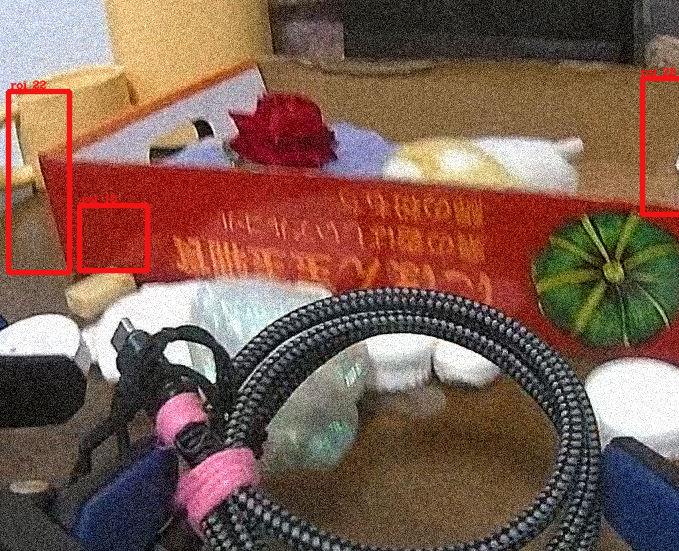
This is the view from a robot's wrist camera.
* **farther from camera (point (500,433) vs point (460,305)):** Point (500,433).
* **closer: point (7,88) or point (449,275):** Point (449,275).
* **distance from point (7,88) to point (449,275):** 105.4 centimeters.
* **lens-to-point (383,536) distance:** 21.7 centimeters.
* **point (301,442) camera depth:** 23.6 centimeters.
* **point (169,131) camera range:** 46.0 centimeters.
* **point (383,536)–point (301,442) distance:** 4.1 centimeters.
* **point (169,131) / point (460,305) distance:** 34.3 centimeters.
